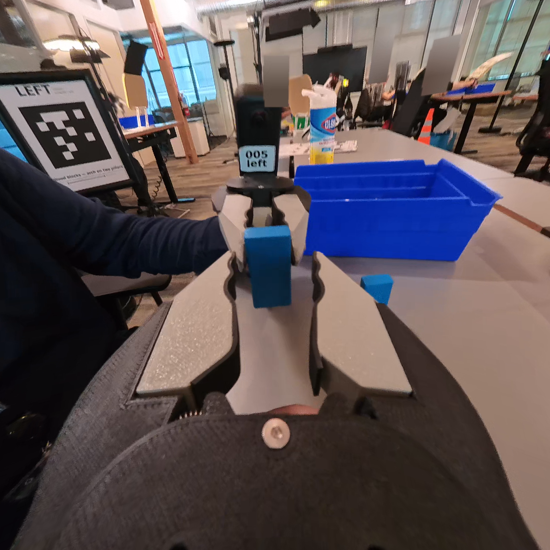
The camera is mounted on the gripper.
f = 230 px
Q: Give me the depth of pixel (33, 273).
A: I'd estimate 30.4 centimeters.
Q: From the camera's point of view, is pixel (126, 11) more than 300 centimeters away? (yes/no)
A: Yes
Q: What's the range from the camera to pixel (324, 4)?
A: Its depth is about 498.8 centimeters.
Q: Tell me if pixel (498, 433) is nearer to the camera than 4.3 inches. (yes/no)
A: No
